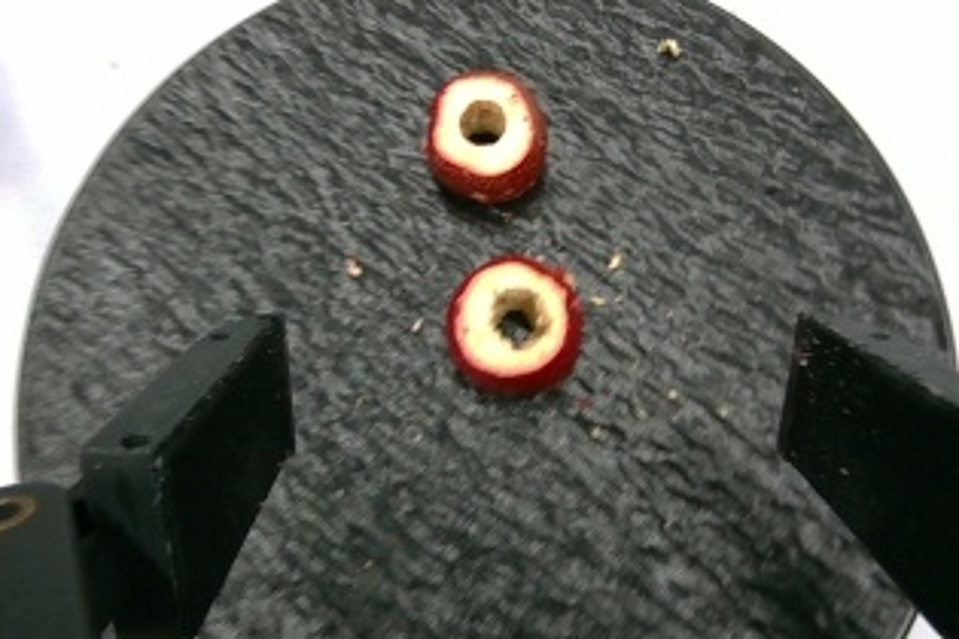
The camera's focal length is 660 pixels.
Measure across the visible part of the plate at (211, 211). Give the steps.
True span ≈ 20.8 cm
Edge pixels: (35, 308), (945, 308)
Span in the image = 945 - 35 = 910 px
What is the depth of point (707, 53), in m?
0.163
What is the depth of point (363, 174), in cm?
17.4
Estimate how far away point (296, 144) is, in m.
0.175
